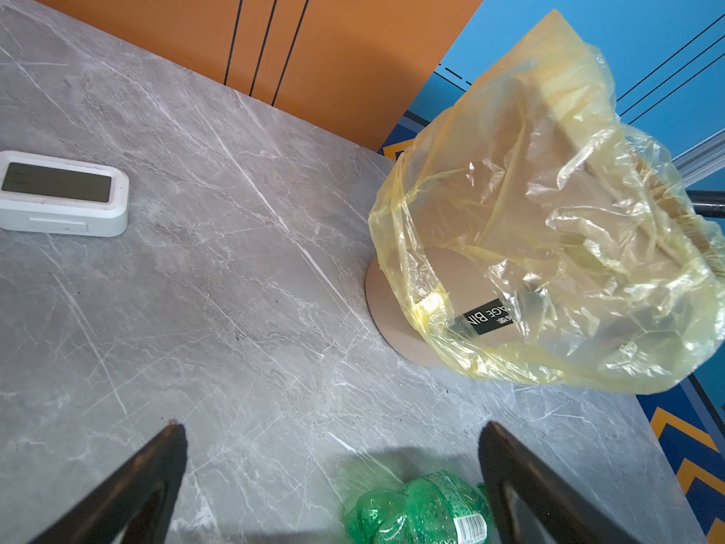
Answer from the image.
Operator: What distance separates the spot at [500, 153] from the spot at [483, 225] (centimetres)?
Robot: about 4.3cm
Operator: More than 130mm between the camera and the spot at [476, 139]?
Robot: yes
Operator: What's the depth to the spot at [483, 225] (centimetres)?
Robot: about 20.5cm
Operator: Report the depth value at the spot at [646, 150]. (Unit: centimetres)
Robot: about 31.1cm
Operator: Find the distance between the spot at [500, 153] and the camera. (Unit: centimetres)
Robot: about 19.9cm
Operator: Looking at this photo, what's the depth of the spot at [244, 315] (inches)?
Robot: about 11.4in
